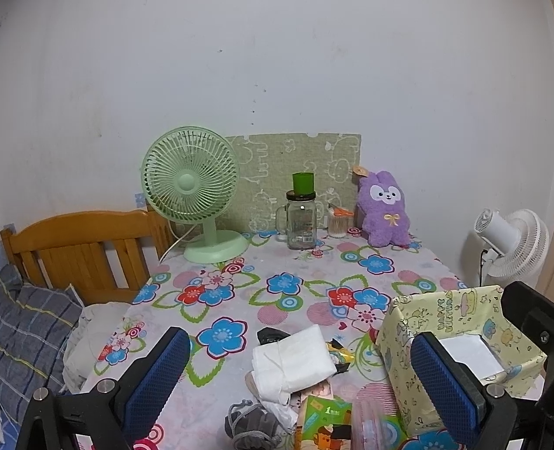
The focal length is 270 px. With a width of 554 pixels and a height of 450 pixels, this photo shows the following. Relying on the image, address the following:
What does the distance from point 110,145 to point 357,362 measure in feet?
2.835

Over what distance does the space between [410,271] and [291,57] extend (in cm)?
63.0

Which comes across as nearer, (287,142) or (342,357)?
(342,357)

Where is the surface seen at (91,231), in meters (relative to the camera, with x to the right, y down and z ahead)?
(-0.631, 0.004, 0.756)

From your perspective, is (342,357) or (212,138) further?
(212,138)

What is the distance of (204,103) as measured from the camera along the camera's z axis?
67.8 cm

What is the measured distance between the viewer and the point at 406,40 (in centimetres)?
59.9

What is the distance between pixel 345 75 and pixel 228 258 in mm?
587

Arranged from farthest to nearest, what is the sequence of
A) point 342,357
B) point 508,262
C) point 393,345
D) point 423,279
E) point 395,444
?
point 508,262 > point 423,279 > point 342,357 > point 393,345 > point 395,444

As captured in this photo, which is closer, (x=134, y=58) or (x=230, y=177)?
(x=230, y=177)

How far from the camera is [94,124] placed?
0.673 metres

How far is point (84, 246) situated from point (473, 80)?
1449mm

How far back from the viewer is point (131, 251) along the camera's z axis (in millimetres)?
788

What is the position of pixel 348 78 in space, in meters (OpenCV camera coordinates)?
(0.190, -0.418, 0.656)

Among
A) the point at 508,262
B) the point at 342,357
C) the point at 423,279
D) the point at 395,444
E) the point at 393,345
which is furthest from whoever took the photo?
the point at 508,262

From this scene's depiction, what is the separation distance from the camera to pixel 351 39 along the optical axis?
0.611 meters

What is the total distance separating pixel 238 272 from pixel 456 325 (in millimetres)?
448

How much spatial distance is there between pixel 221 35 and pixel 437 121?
0.685m

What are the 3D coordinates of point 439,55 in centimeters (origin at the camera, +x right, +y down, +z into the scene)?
(48.8, -55.7, 60.6)

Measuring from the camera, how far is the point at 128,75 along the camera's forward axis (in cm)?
62.8

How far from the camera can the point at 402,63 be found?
629 mm

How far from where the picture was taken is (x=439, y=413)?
65 mm

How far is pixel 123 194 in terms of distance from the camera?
756 mm
